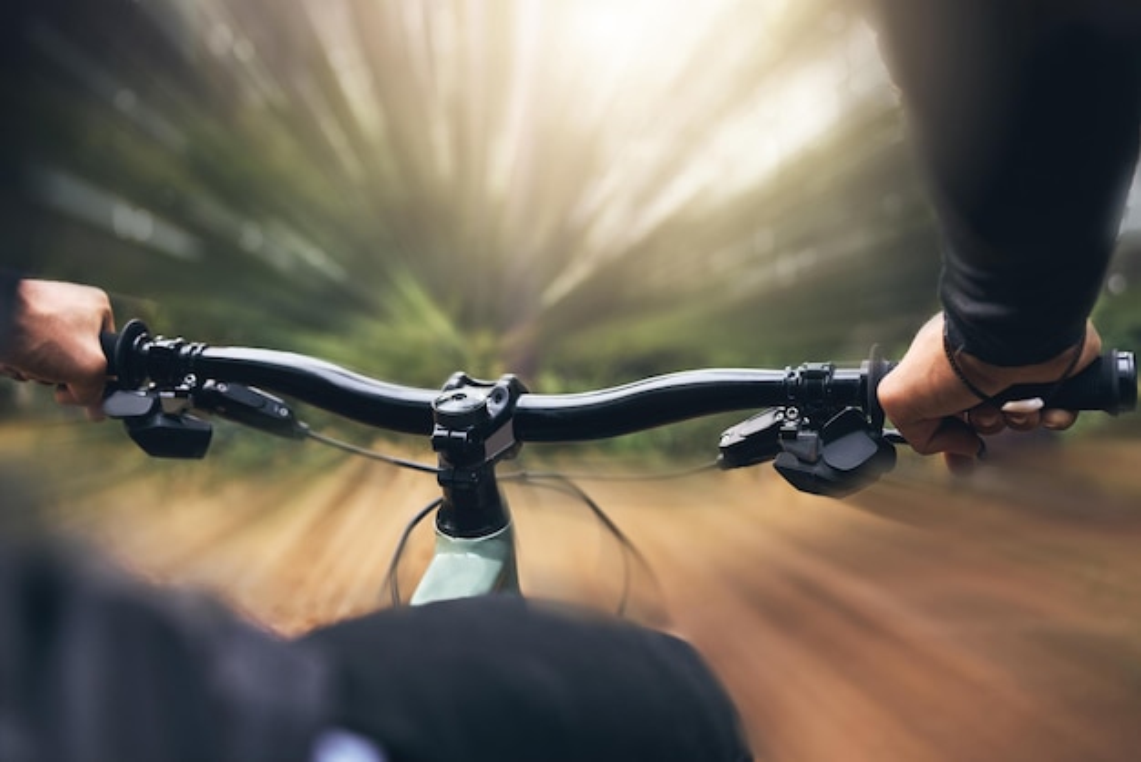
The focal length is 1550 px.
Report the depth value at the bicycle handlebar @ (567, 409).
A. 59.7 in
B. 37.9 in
B
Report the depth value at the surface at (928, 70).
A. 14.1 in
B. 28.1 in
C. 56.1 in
B
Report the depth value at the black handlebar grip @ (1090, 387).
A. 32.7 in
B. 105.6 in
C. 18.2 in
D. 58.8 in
A
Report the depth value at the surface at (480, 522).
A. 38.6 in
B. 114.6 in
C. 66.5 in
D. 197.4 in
A
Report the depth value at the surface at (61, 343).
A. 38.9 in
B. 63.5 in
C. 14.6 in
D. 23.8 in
A
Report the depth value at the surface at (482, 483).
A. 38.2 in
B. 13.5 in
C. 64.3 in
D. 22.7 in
A
